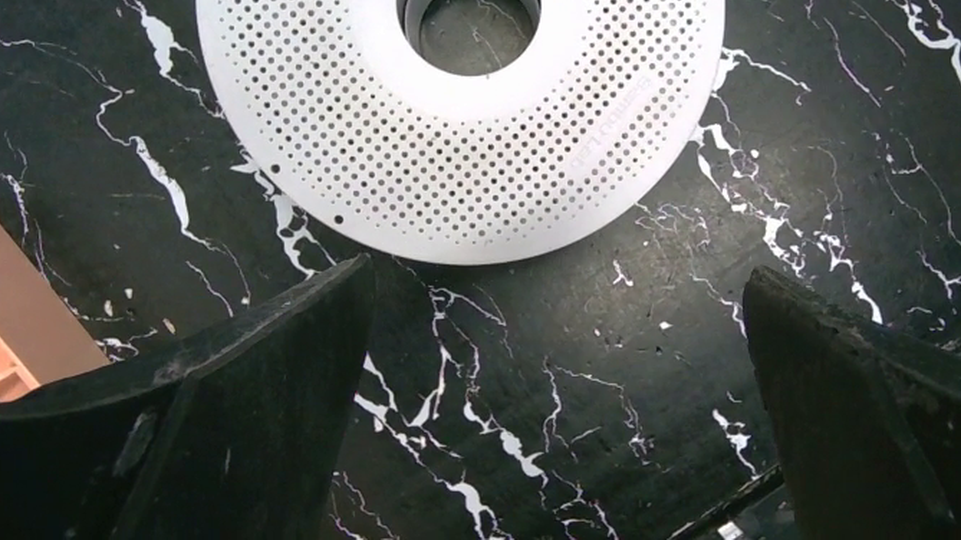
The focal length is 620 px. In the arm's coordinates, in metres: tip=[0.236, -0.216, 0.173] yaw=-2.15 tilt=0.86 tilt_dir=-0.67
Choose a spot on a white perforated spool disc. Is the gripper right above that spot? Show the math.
White perforated spool disc: at (463, 170)
Spot straight below the gripper: (534, 242)
Error right in the picture ≈ -0.027 m
Error up in the picture ≈ 0.027 m
Picture right, in the arm's axes = (cos(yaw), sin(yaw)) = (cos(-2.15), sin(-2.15)) = (-0.547, -0.837)
Picture up, in the arm's axes = (-sin(yaw), cos(yaw)) = (0.837, -0.547)
Move = error right * picture right + error up * picture up = -0.027 * (-0.547, -0.837) + 0.027 * (0.837, -0.547) = (0.037, 0.008) m
Goal = tip + move = (0.236, -0.216) + (0.037, 0.008) = (0.273, -0.208) m
Length of the move = sqrt(0.037^2 + 0.008^2) = 0.038 m
Lined up (within 0.02 m)? 0.038 >= 0.02, so no
